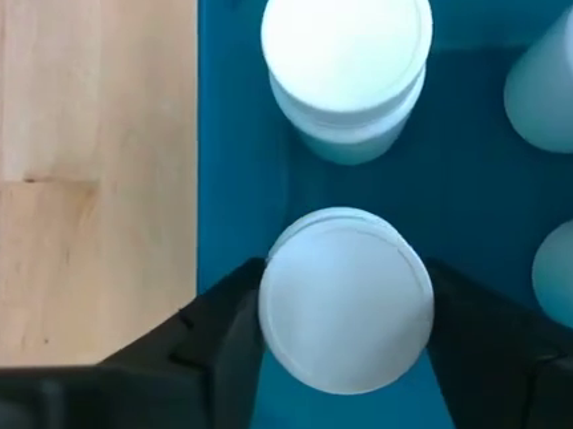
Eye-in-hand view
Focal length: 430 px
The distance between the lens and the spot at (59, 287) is 180 mm.
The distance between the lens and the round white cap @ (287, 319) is 92 mm.
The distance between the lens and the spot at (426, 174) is 156 mm.
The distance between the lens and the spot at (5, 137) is 185 mm.
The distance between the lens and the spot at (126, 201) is 176 mm.
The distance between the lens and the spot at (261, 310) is 93 mm.
